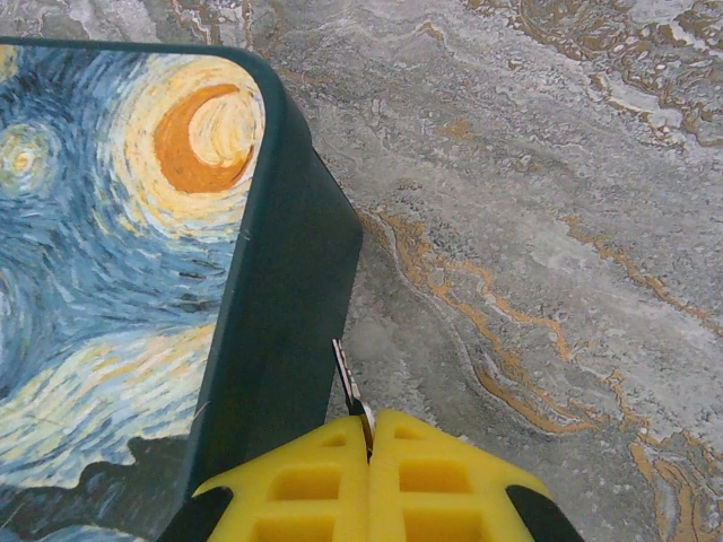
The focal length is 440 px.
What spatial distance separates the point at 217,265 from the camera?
7.2cm

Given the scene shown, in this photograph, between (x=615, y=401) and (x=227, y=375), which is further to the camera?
(x=615, y=401)

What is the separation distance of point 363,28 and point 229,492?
6.08 inches

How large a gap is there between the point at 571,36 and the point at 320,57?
0.280 feet

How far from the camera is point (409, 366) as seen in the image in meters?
0.133

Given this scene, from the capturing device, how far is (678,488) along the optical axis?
0.113 m

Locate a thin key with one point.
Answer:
(349, 378)

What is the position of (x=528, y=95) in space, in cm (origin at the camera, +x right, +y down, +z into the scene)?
(5.3, -5.7, 14.2)

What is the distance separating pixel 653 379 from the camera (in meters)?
0.119

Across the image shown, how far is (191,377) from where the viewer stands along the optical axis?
7.0 centimetres

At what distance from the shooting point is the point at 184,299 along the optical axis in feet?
0.239

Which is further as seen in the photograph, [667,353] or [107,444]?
[667,353]

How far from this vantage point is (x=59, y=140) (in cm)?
8.5

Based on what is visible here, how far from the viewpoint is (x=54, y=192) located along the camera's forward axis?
3.28 inches

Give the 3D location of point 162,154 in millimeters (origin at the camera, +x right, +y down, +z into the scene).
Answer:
(-36, -21, 79)

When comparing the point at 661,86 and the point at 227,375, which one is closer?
the point at 227,375

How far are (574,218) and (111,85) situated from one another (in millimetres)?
123

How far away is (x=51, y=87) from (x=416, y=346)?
10.9cm
